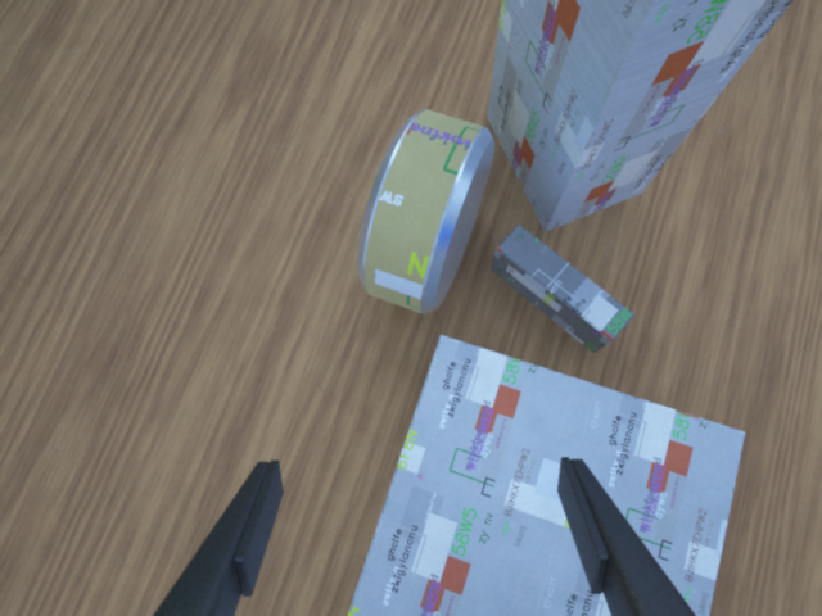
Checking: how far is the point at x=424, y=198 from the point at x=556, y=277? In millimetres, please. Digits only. 78
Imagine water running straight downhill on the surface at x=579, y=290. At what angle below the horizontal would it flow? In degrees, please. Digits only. 0
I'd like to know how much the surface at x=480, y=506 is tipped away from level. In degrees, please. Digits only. 0
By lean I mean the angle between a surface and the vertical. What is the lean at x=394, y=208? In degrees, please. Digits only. 65
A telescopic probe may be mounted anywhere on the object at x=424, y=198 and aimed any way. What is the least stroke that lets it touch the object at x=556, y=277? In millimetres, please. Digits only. 16
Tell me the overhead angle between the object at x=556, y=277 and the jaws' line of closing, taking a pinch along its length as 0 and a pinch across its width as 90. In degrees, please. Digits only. 43
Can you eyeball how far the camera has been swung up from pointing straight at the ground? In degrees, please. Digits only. 14
